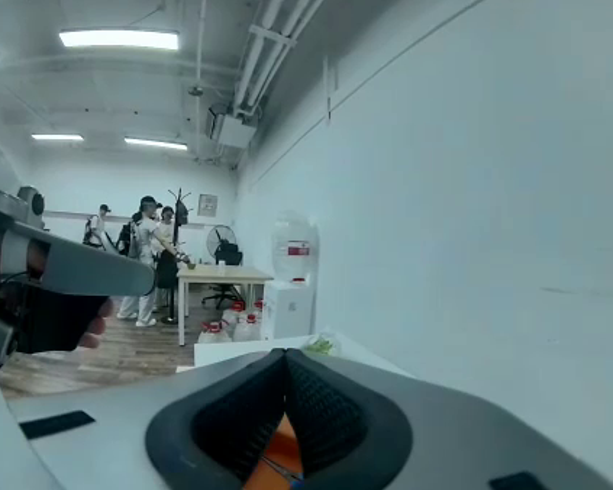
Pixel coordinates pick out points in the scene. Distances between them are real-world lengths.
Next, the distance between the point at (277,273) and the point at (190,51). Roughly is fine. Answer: The distance is about 3.1 meters.
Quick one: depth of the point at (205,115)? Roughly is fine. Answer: The depth is 3.4 meters.
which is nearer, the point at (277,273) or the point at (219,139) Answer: Should be the point at (277,273).
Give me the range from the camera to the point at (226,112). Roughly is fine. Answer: 2.8 meters or so.
